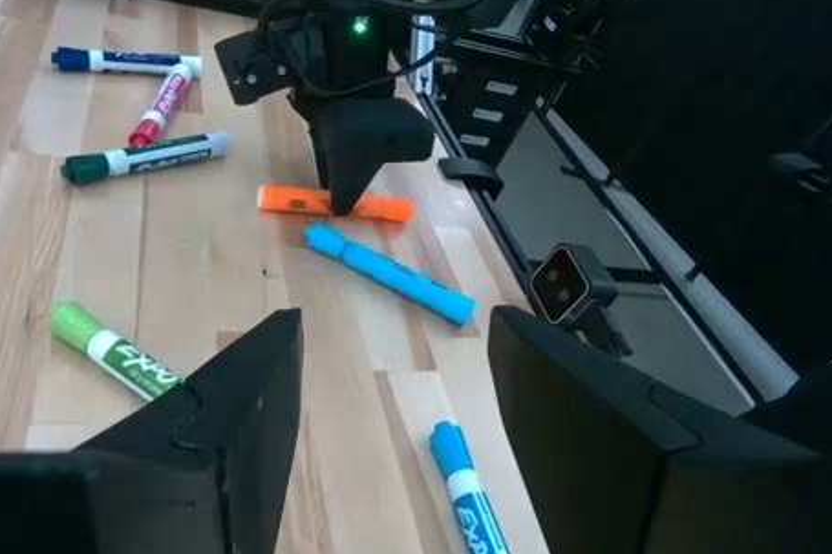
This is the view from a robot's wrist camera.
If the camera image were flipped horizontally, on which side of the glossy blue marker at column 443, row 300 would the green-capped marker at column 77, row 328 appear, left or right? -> right
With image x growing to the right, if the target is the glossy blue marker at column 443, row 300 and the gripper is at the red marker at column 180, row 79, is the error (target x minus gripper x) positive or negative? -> positive
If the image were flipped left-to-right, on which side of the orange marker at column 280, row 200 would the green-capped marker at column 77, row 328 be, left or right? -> right
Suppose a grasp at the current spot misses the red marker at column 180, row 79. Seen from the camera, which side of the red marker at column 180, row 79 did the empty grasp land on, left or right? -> right
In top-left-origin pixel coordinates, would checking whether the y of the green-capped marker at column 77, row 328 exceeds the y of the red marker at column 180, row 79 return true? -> yes
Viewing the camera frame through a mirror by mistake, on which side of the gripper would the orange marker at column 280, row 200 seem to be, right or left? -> right
